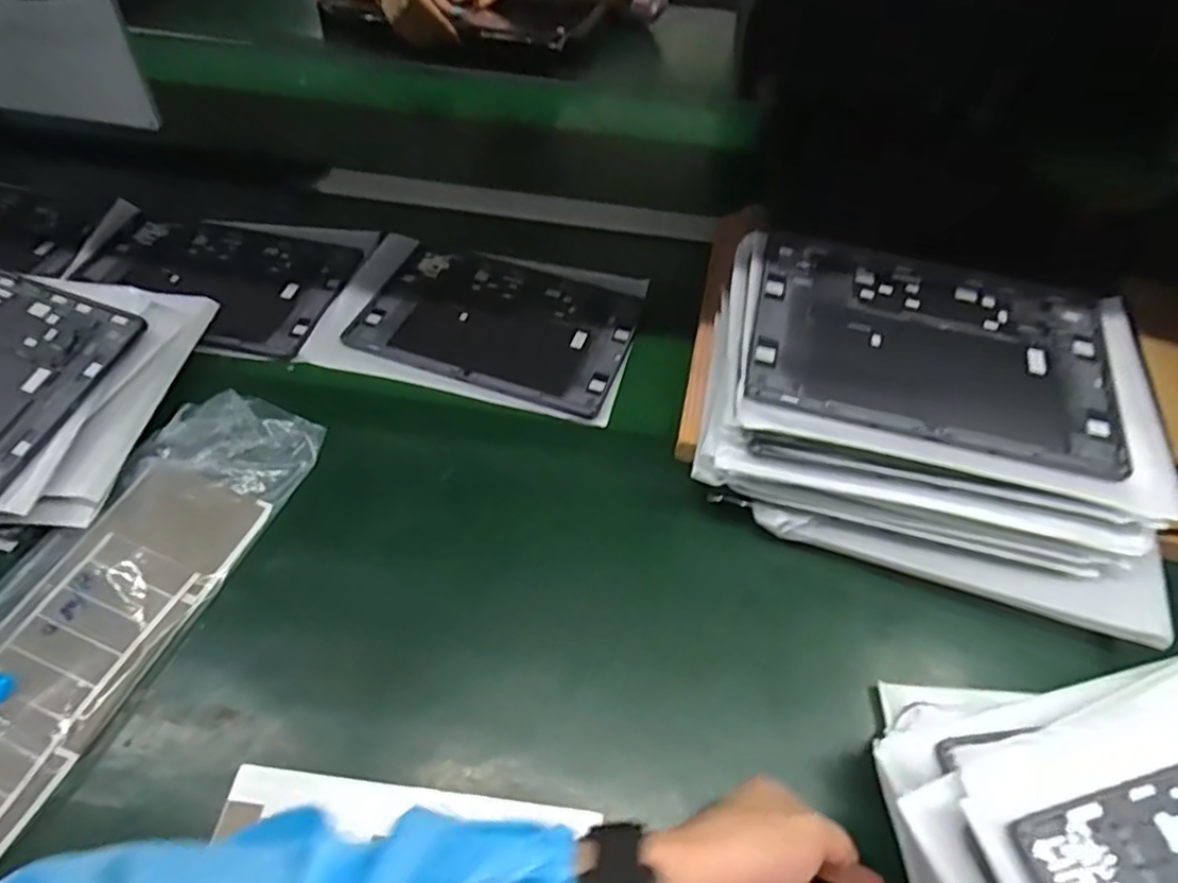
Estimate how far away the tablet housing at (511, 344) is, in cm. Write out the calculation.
Opposite edges: (379, 288), (623, 361)
Actual size ≈ 24.9 cm
Apparent size = √((623 - 379)² + (361 - 288)²) = 255 px
Focal length ≈ 660 px
Distance = focal length · actual size / apparent size = 660 · 24.9 / 255 = 64.4 cm
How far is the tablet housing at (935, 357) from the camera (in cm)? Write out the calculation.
Opposite edges: (754, 314), (1114, 392)
Actual size ≈ 27.0 cm
Apparent size = √((1114 - 754)² + (392 - 314)²) = 368 px
Distance = focal length · actual size / apparent size = 660 · 27.0 / 368 = 48.4 cm
